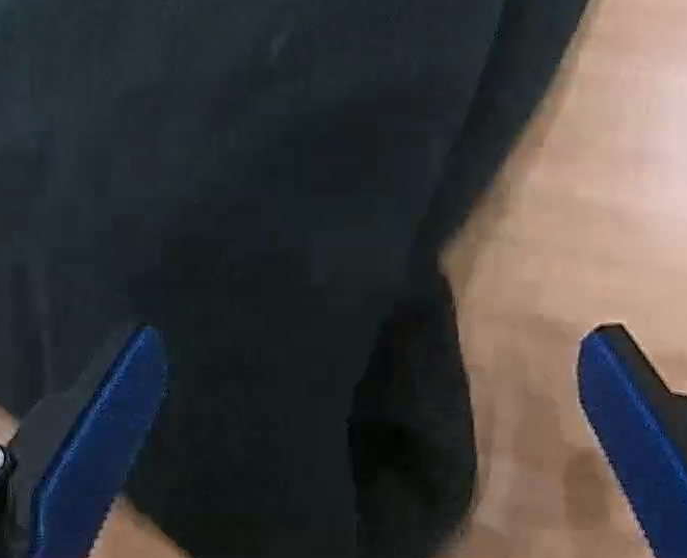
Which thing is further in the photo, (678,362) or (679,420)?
(678,362)

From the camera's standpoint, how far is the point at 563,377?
6.87 inches

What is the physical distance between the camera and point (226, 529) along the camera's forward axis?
0.192 meters

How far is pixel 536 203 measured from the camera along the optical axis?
19.3 centimetres

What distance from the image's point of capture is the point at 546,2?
199mm

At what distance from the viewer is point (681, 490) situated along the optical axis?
0.077 meters

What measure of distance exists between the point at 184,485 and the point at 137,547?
0.056m

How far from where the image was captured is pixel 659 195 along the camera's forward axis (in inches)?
6.86

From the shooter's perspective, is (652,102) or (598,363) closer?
(598,363)

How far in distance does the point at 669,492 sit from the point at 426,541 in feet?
0.343

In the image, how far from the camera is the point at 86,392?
0.100m

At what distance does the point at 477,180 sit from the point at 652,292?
64 mm

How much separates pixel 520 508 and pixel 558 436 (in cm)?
2.3

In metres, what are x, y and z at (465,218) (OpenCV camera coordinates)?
(0.038, -0.018, 0.195)

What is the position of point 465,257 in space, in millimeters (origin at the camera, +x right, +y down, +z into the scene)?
(38, -6, 199)

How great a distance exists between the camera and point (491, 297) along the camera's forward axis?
19.2 cm

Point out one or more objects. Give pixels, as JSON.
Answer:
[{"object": "black garment", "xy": [228, 72]}]

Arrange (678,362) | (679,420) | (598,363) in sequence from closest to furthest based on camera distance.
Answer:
(679,420), (598,363), (678,362)
